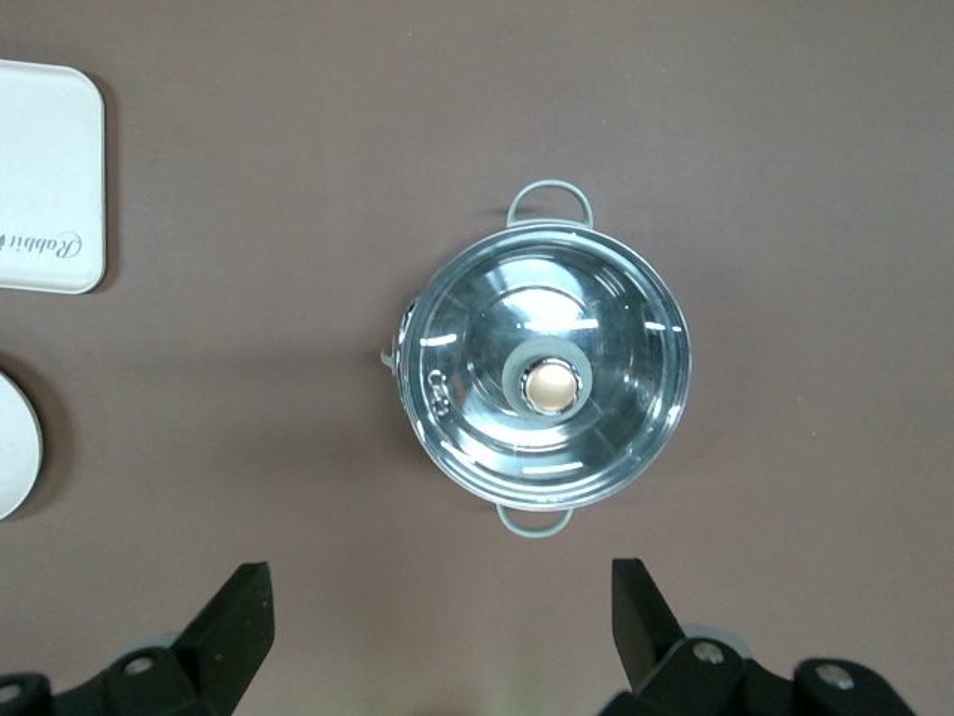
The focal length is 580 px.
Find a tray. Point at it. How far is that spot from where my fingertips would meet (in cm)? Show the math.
Where the fingertips would meet: pixel (442, 570), depth ≈ 16.4 cm
Tray: pixel (45, 179), depth ≈ 58.0 cm
Forward = object depth - fingertip depth = 58.0 - 16.4 = 41.6 cm
Right of the fingertips ≈ -43.1 cm
Down from the fingertips ≈ -24.3 cm
Distance = √(forward² + right² + down²) = √(41.6² + (-43.1)² + (-24.3)²) = 64.6 cm
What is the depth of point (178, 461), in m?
0.631
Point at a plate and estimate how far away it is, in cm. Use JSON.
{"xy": [14, 448], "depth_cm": 62.1}
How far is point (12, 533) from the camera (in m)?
0.646
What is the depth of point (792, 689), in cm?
9.9
